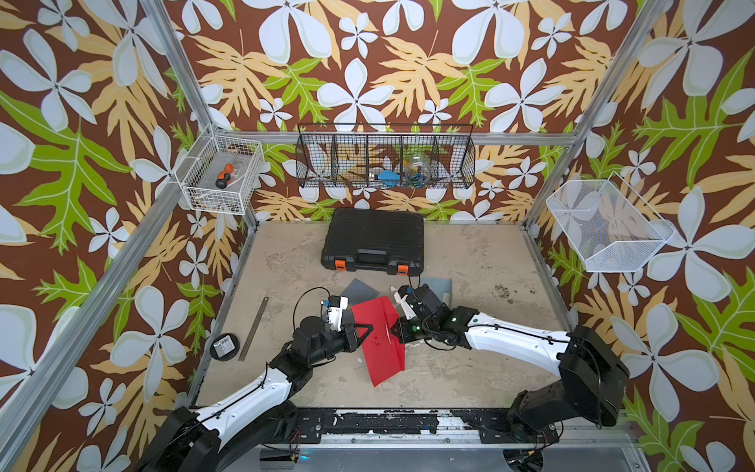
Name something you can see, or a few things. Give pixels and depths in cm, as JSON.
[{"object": "clear jar in basket", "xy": [417, 168], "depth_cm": 99.7}, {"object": "blue object in basket", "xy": [389, 179], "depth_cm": 95.9}, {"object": "black round tape measure", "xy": [225, 346], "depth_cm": 87.9}, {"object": "black wire basket", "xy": [350, 155], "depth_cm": 98.3}, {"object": "black tool case", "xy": [374, 240], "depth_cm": 106.1}, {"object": "white wire basket", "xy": [219, 174], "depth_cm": 82.2}]
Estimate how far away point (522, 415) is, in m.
0.633
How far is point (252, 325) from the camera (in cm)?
94.2
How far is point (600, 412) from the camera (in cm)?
43.4
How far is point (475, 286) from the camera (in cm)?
104.0
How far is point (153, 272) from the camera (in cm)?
70.8
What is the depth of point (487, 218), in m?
1.263
